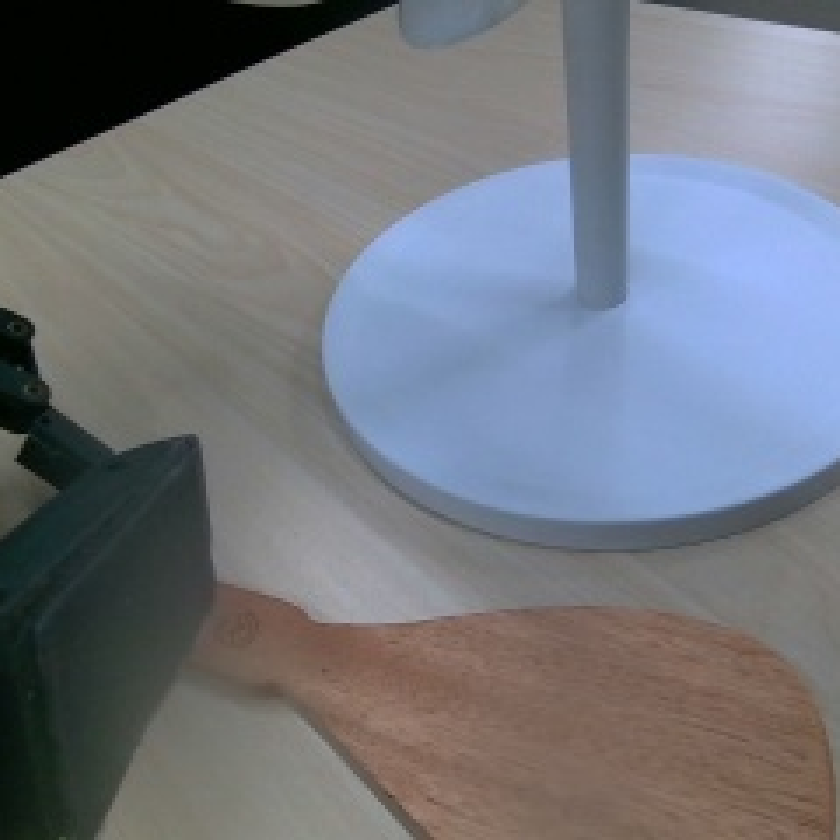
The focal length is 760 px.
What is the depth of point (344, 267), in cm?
33.5
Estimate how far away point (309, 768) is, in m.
0.183
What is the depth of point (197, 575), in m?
0.090
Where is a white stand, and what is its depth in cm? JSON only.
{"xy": [617, 407], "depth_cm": 23.8}
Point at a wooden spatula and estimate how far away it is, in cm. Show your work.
Pixel: (565, 722)
Endpoints: (303, 710), (823, 739)
Apparent size = sqrt((823 - 303)**2 + (739 - 710)**2) = 521 px
Physical size ~ 12.5 cm
Distance = focal length * physical size / apparent size = 760 * 12.5 / 521 = 18.2 cm
